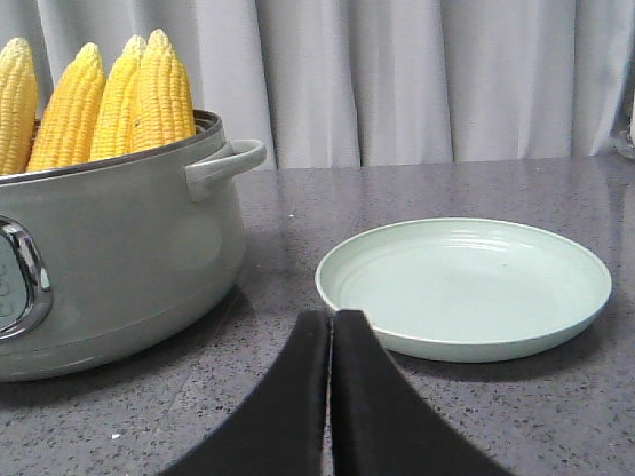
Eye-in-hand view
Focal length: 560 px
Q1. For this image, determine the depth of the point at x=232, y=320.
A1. approximately 417 millimetres

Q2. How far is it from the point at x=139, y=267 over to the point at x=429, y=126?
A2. approximately 525 millimetres

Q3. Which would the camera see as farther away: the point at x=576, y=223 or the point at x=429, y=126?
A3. the point at x=429, y=126

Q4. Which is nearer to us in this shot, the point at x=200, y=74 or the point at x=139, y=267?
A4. the point at x=139, y=267

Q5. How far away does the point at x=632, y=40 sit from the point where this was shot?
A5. approximately 679 millimetres

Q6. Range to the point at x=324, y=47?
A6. approximately 750 millimetres

